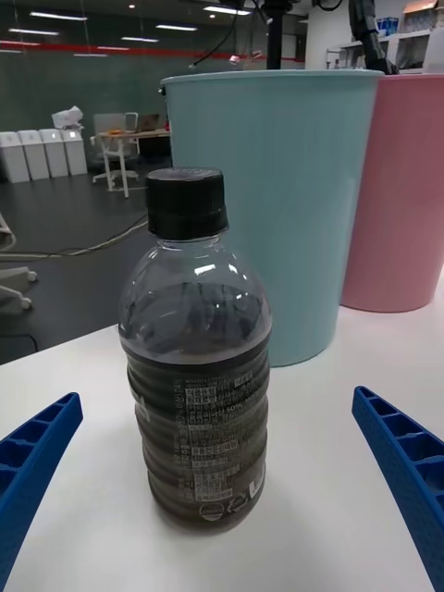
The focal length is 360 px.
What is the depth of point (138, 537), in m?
0.19
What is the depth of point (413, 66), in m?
5.88
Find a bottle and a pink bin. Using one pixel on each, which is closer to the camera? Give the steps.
Bottle: pixel (194, 336), depth ≈ 13.5 cm
Pink bin: pixel (397, 250), depth ≈ 35.6 cm
Comparison: 13.5 < 35.6
Closer to the camera: bottle
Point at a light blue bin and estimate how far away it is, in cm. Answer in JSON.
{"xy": [291, 163], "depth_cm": 23.1}
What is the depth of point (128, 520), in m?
0.20
